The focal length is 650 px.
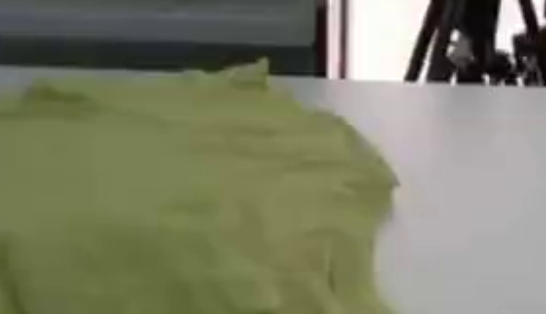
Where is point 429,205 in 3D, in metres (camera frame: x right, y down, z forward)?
(0.084, 0.026, 0.336)

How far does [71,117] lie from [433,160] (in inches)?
9.62

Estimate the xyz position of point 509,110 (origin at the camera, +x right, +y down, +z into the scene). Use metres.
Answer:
(0.178, -0.036, 0.469)

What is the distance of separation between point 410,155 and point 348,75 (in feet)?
3.311

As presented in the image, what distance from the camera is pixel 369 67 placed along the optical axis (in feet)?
4.584

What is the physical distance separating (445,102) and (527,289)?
244 mm

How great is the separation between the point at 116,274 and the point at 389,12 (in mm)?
1185

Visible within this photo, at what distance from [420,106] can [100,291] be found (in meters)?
0.292

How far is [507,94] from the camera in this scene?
50.3cm

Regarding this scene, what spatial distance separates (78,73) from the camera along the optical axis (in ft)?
1.865

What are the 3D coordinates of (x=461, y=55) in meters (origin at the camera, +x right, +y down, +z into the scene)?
(0.304, -0.163, 1.023)

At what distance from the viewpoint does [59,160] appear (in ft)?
1.314

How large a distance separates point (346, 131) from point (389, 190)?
0.275 ft

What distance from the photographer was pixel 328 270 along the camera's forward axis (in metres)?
0.279

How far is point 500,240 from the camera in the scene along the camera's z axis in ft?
0.982

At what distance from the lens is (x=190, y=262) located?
26.8 cm

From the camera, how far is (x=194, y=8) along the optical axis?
1.069 m

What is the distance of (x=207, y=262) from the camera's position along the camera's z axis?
0.880ft
